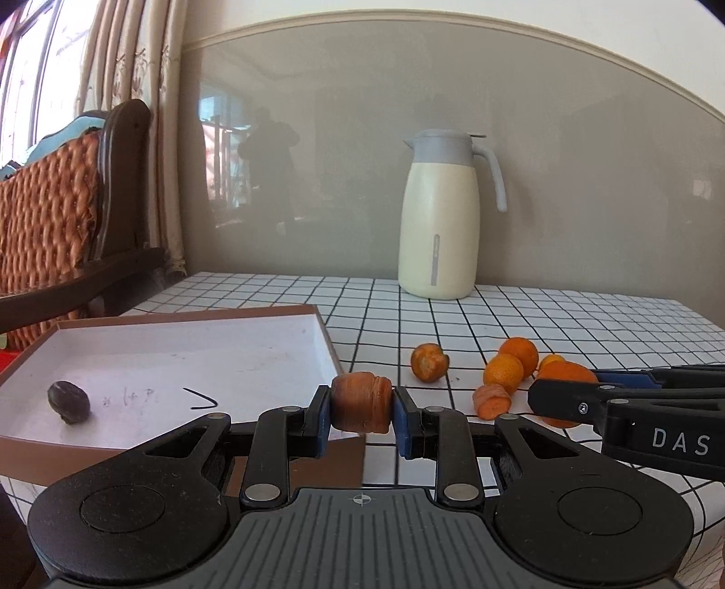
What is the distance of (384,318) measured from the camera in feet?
1.50

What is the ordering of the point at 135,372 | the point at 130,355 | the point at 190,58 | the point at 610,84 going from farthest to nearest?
the point at 190,58, the point at 610,84, the point at 130,355, the point at 135,372

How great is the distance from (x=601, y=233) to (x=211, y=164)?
847mm

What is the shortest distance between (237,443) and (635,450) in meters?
0.12

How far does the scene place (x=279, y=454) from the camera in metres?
0.07

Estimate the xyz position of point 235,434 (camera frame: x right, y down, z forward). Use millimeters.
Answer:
(-37, 35, 89)

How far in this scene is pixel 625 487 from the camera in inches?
1.94

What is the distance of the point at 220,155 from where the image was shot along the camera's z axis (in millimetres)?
618

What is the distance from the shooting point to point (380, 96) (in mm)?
549

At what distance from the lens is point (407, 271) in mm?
542

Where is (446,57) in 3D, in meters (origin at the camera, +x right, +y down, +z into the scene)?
(0.164, -0.495, 0.504)

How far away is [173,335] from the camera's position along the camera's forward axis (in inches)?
12.92

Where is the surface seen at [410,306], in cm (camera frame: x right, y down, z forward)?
(7.2, -0.9, 50.3)

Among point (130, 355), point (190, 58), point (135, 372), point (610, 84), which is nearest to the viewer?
point (135, 372)

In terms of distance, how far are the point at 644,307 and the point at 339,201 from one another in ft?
2.19

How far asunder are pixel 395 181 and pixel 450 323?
0.31m

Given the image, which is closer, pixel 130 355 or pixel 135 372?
pixel 135 372

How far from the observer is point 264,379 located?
30.1cm

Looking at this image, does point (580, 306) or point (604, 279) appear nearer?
point (580, 306)

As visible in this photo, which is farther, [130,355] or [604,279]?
[604,279]

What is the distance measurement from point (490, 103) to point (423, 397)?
56.7 cm

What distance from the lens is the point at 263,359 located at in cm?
33.5

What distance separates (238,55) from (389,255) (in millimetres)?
555
